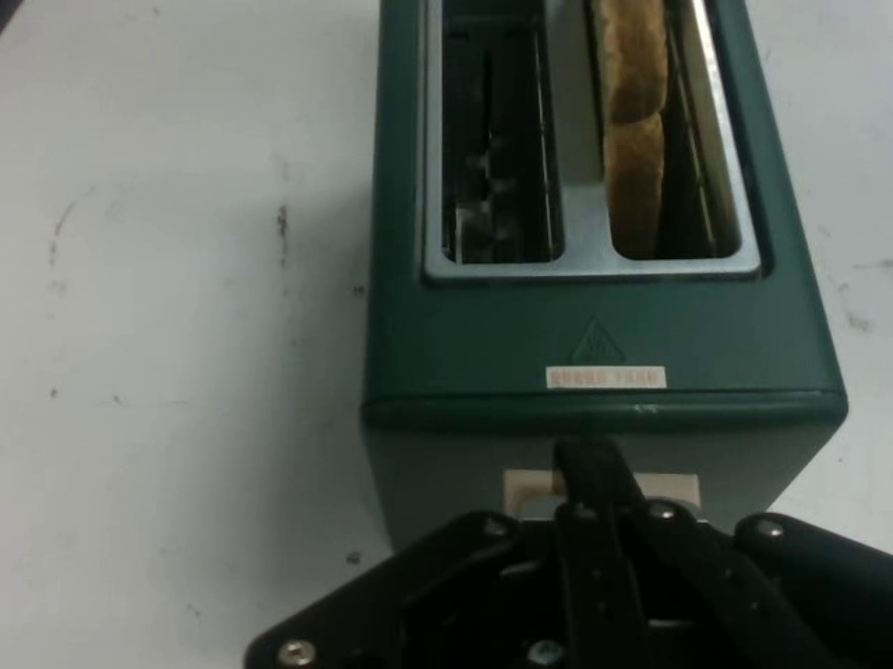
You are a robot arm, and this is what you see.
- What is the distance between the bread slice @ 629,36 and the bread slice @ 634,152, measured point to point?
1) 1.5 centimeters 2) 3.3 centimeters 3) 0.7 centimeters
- 2) 3.3 centimeters
